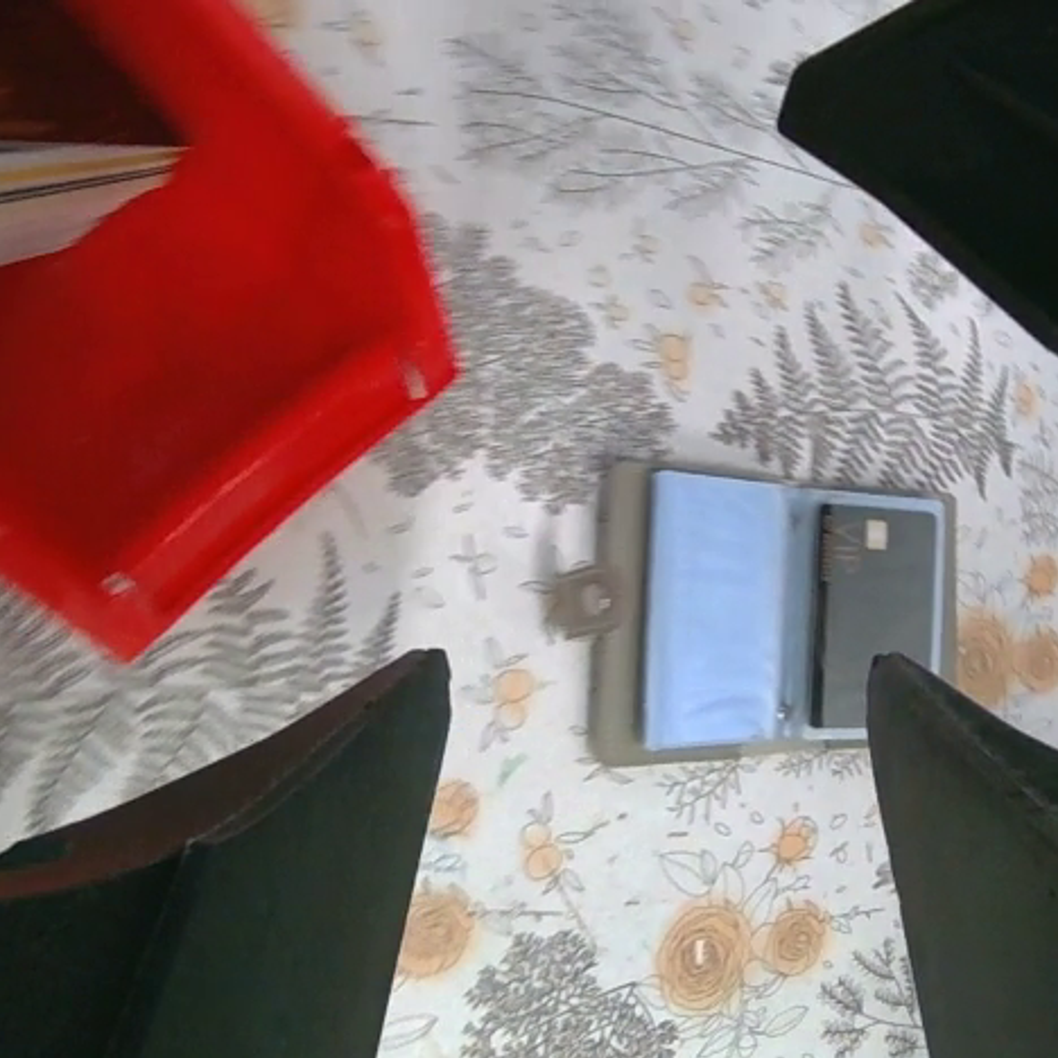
[request] Suppose the image were accidentally flipped left-to-right. On which side of centre would the black VIP card located at [878, 593] then be, right or left?
[reply] Left
[request] Turning the image 90 degrees clockwise, in which half would the black VIP card located at [878, 593] land, bottom or top?
[reply] Bottom
